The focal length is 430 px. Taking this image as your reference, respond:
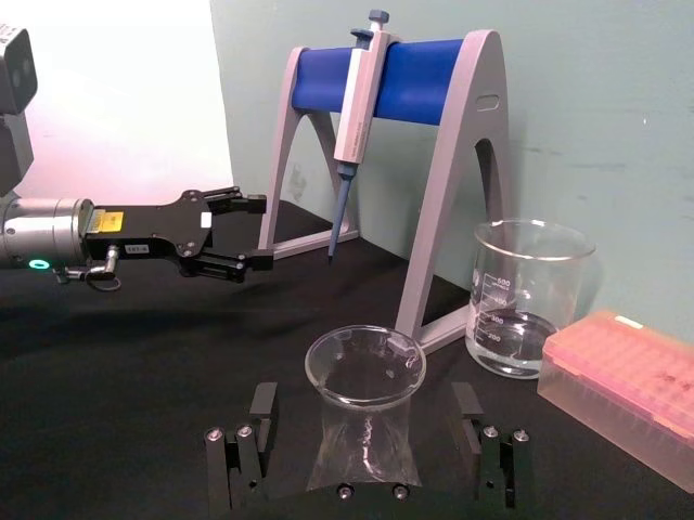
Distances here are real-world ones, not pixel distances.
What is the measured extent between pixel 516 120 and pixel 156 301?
43.2cm

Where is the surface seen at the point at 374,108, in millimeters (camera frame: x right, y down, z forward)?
(29, -146, 412)

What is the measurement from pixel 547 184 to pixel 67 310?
526 millimetres

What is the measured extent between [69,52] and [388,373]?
987 millimetres

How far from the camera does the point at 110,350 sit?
0.409 metres

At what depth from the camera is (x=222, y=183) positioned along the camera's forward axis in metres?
1.094

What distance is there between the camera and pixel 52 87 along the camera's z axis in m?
0.850

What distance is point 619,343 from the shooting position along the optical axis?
0.322m

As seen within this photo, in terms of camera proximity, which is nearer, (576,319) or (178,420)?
(178,420)

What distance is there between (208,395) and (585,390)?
29.1cm

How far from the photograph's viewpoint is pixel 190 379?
36.8cm

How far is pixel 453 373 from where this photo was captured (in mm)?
375

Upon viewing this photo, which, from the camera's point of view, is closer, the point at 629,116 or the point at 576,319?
the point at 629,116

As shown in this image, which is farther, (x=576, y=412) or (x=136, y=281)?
(x=136, y=281)

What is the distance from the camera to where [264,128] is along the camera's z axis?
0.874 meters

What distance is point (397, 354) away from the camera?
176 millimetres

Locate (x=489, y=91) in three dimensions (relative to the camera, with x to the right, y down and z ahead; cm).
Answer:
(11.4, -13.3, 33.3)
